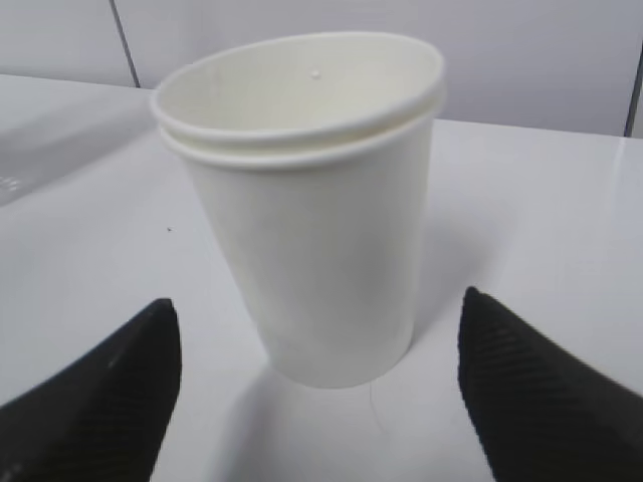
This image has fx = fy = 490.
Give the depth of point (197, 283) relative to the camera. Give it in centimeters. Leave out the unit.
19.6
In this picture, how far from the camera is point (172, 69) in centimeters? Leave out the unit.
42.8
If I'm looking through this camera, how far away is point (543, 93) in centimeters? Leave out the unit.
30.0
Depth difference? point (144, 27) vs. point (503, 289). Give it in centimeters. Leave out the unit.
24.9
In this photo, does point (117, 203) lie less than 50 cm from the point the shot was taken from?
Yes
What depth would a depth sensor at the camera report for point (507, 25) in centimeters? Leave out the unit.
28.9
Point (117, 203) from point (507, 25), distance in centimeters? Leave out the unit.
24.2
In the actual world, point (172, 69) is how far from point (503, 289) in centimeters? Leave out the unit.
35.8
